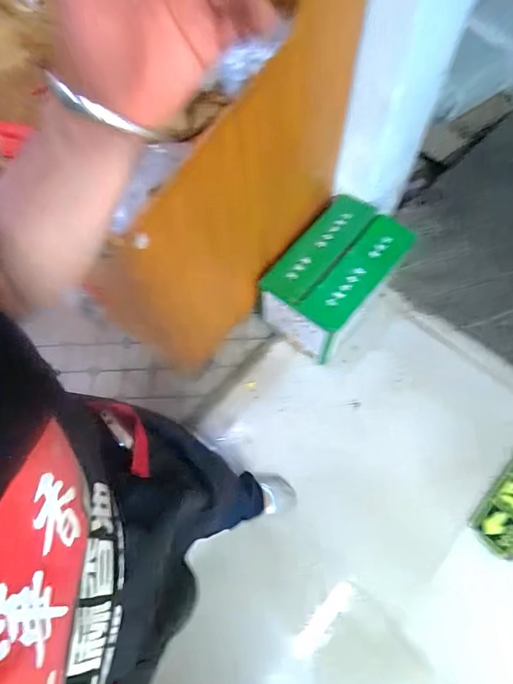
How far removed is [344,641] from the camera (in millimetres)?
1149

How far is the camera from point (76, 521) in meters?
0.246

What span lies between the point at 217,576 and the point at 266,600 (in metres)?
0.164

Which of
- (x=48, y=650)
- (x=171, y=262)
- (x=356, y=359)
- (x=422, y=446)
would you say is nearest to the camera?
(x=48, y=650)

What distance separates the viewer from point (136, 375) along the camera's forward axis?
134.1 cm

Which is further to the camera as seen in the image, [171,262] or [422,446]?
[422,446]

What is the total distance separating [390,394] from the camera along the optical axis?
1.323 meters

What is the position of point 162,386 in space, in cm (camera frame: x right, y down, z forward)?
(-31.0, 14.6, 135.3)

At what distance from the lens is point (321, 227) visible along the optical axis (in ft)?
4.253

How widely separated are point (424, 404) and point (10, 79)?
136.6cm

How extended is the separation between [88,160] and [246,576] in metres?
1.314

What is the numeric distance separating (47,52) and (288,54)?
0.452 metres

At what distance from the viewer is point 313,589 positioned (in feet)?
4.056

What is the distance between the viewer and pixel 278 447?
1311 mm

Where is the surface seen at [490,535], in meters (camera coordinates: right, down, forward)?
(0.655, 0.542, 1.155)

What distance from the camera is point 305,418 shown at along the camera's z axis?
1333 mm

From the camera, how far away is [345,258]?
4.061 ft

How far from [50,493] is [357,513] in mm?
1191

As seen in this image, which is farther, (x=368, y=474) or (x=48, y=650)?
(x=368, y=474)

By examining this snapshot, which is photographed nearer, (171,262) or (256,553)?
(171,262)

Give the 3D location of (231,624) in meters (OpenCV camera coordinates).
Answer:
(-0.075, 0.839, 1.222)

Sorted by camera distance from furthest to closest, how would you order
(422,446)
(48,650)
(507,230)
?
(507,230)
(422,446)
(48,650)

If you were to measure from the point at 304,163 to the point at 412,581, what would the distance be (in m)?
1.149
